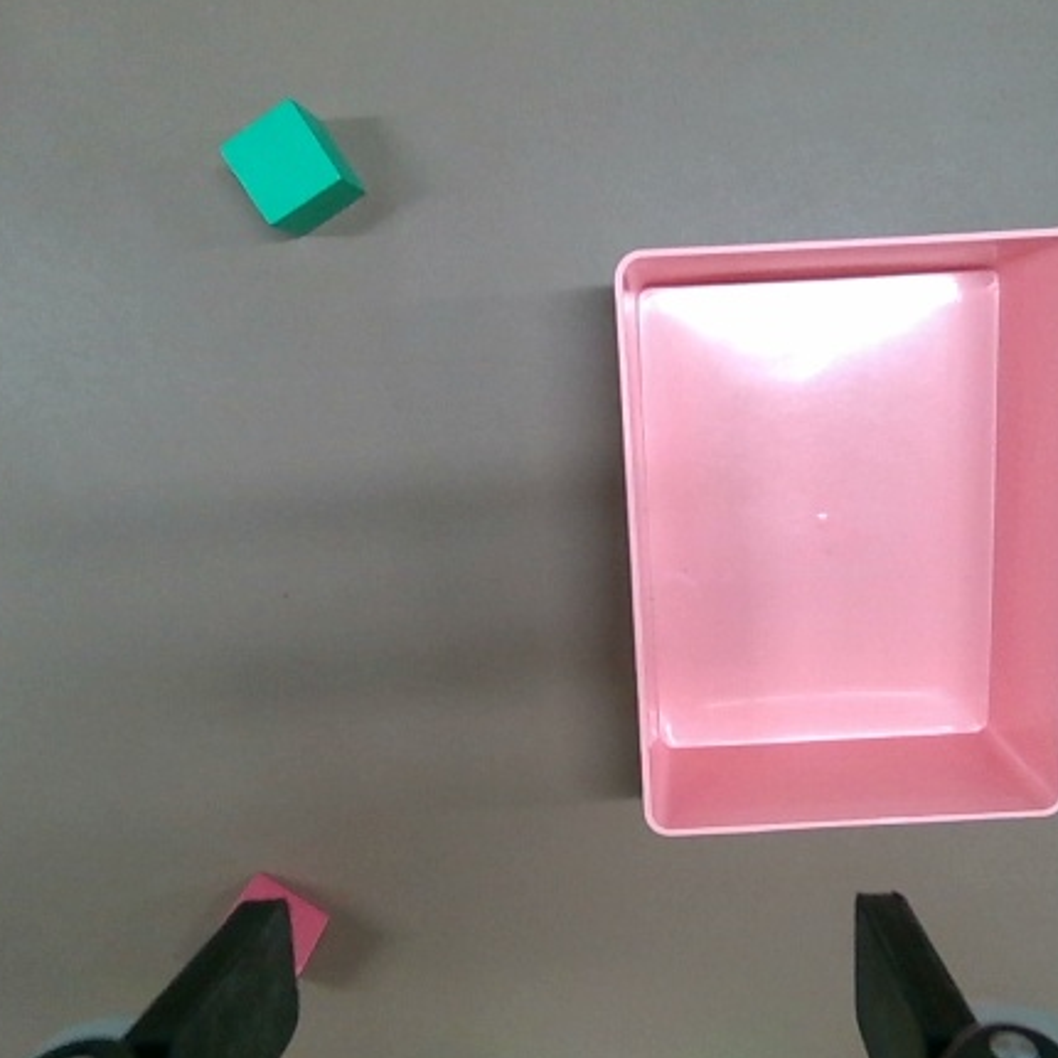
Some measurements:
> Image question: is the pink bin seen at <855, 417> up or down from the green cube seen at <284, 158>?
Down.
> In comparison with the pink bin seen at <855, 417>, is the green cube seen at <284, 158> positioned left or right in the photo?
Left.
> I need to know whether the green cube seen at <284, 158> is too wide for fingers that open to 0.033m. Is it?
Yes.
